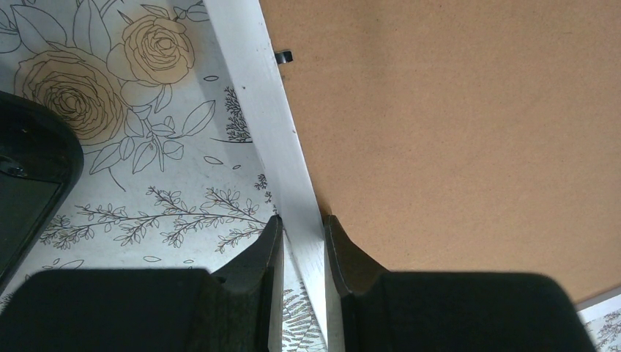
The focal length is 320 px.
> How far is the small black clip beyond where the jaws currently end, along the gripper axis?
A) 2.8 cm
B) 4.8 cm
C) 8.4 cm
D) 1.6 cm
B)
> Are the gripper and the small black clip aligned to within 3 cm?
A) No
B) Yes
A)
